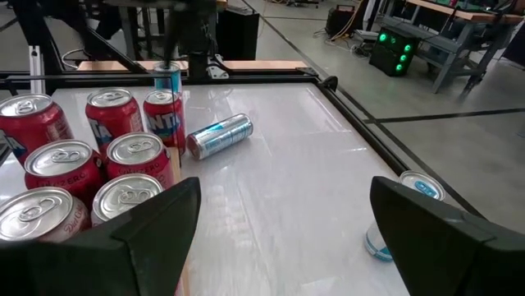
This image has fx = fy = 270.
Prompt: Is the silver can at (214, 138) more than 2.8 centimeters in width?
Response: yes

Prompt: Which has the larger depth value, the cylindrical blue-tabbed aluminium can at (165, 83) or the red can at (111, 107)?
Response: cylindrical blue-tabbed aluminium can

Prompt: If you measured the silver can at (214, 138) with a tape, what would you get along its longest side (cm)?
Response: 13.8

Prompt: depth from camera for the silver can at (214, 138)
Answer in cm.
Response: 50.2

